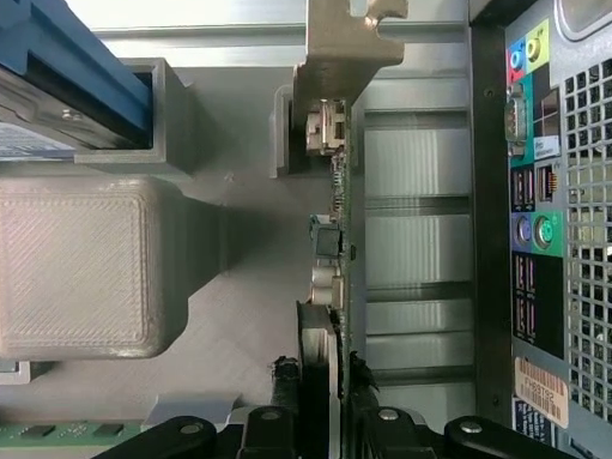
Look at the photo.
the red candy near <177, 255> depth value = red candy not found
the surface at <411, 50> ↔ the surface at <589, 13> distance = 8.0 cm
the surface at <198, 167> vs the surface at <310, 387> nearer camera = the surface at <310, 387>
